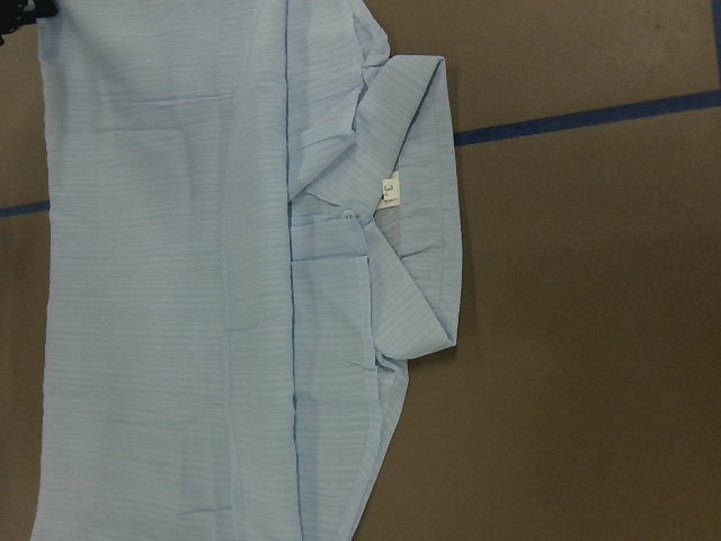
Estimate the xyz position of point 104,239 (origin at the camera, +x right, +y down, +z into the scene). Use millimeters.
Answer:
(-235, -27, 474)

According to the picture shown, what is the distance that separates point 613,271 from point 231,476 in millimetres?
300

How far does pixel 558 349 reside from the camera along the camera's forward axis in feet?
1.03

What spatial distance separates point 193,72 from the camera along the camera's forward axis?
0.46m

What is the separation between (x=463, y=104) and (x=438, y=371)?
0.18 meters

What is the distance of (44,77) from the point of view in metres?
0.54

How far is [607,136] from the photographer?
1.049 feet

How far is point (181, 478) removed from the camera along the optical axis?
15.91 inches

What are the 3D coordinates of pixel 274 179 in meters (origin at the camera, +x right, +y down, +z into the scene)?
(-0.068, -0.069, 0.404)

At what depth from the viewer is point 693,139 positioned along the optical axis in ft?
0.99

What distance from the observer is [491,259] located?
0.34 meters

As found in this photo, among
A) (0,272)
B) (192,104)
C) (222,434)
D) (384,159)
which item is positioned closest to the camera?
(384,159)

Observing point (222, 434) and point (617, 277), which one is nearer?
point (617, 277)

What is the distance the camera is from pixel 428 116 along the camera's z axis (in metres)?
0.36

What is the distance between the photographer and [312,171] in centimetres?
39.2

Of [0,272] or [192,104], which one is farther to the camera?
[0,272]

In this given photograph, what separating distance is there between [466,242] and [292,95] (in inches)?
7.28

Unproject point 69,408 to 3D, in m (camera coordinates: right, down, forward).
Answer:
(-0.261, 0.125, 0.463)

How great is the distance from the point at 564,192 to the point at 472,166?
6.2 cm

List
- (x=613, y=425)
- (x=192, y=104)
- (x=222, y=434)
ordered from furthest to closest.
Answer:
(x=192, y=104)
(x=222, y=434)
(x=613, y=425)

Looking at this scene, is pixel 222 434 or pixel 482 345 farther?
pixel 222 434

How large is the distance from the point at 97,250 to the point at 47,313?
0.08 meters

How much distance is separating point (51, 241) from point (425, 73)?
15.19 inches
